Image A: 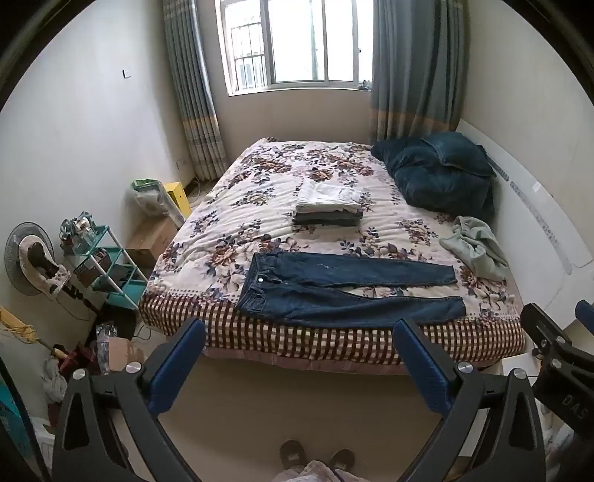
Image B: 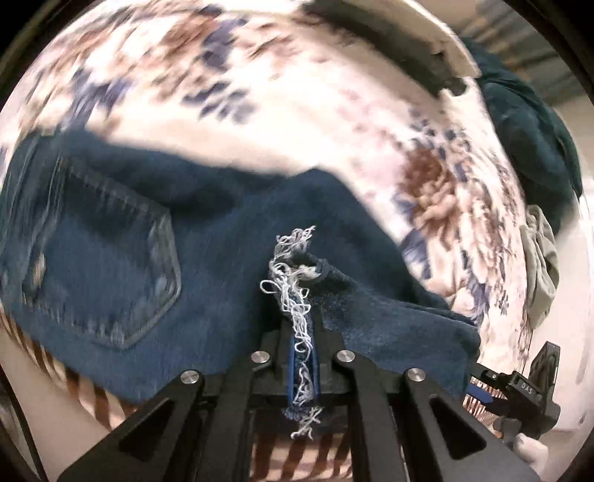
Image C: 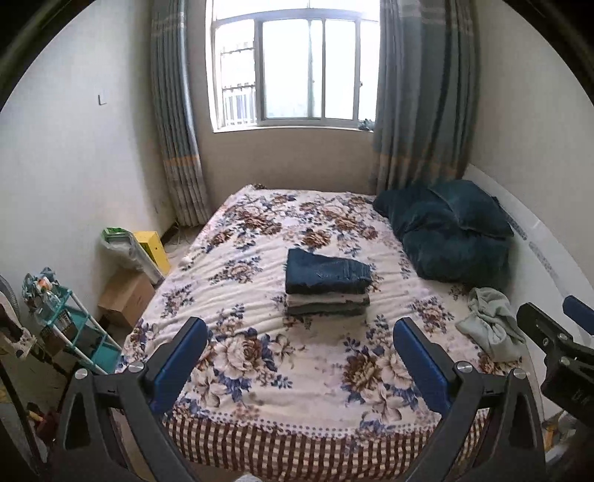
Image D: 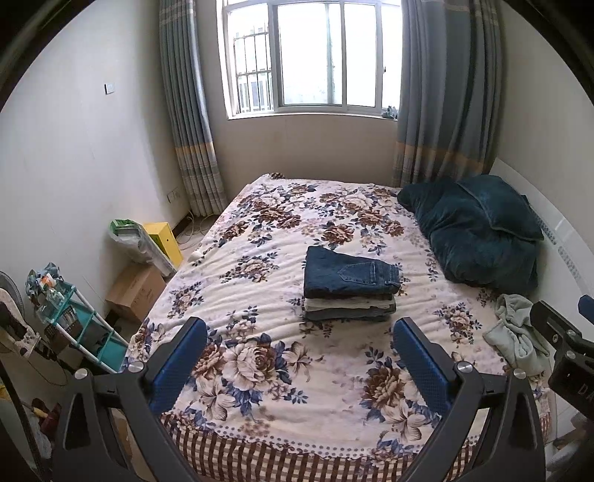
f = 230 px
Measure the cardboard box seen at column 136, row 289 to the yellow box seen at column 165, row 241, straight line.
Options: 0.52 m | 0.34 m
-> 0.52 m
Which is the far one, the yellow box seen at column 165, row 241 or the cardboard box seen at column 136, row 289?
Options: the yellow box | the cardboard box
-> the yellow box
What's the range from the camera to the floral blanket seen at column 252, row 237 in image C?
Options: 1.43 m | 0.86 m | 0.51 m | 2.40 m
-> 1.43 m
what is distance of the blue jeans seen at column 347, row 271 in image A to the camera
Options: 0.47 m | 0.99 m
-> 0.99 m
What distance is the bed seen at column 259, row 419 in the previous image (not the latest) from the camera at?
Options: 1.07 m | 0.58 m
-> 0.58 m
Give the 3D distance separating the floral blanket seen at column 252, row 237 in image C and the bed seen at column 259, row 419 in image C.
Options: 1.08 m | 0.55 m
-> 1.08 m
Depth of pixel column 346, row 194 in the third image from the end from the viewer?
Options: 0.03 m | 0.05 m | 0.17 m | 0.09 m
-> 0.17 m
